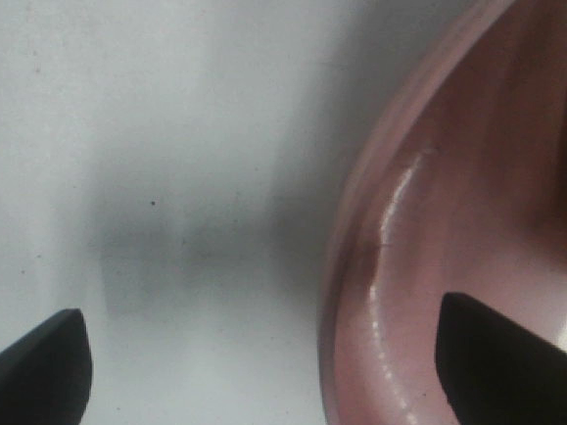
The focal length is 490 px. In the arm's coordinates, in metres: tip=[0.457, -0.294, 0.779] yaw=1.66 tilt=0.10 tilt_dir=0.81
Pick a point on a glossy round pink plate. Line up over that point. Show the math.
Glossy round pink plate: at (411, 238)
Spot straight below the gripper: (249, 292)
Gap right in the image ≈ 0.044 m
Gap up in the image ≈ 0.017 m
Image right, in the arm's axes = (cos(yaw), sin(yaw)) = (cos(1.66), sin(1.66)) = (-0.089, 0.996)
Image up, in the arm's axes = (-sin(yaw), cos(yaw)) = (-0.996, -0.089)
Move = gap right × image right + gap up × image up = 0.044 × (-0.089, 0.996) + 0.017 × (-0.996, -0.089) = (-0.021, 0.042) m
New position = tip + move = (0.457, -0.294) + (-0.021, 0.042) = (0.436, -0.252) m
Distance to move = √((-0.021)² + 0.042²) = 0.047 m
Lined up already (within 0.02 m)? 0.047 ≥ 0.02, so no
